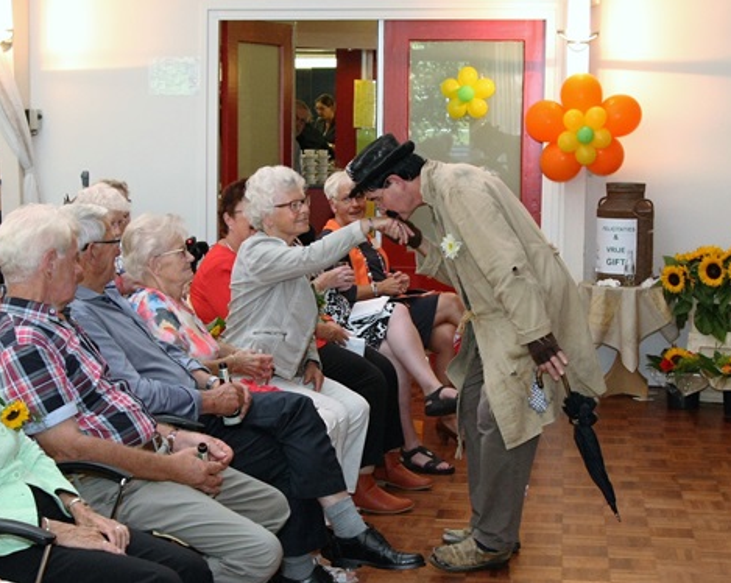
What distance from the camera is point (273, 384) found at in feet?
15.9

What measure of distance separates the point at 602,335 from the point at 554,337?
3687 millimetres

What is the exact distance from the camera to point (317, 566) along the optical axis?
14.0ft

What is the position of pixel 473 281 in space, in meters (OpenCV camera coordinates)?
(0.36, -0.03, 4.44)

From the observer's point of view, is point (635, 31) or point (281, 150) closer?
point (635, 31)

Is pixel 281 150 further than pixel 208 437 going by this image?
Yes

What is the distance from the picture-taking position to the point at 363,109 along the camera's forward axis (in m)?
9.35

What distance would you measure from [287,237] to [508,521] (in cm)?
130

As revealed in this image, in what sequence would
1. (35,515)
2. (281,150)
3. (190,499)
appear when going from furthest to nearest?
1. (281,150)
2. (190,499)
3. (35,515)

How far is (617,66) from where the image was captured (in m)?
8.63

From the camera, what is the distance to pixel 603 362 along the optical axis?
8.37m

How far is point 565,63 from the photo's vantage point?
8.68 metres

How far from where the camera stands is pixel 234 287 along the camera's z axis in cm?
489

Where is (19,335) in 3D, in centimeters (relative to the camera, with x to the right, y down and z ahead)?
(-84, 11, 328)

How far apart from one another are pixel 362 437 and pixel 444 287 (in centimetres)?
426

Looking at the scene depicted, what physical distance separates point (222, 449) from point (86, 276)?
0.62 m

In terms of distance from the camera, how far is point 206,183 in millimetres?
9155

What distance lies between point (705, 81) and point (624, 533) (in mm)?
4355

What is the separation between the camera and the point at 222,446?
380 cm

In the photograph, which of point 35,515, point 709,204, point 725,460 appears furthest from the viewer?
point 709,204

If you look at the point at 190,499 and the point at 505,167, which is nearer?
the point at 190,499

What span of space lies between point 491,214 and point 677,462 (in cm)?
245

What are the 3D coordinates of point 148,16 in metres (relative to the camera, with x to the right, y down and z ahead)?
(-1.46, -1.85, 9.09)
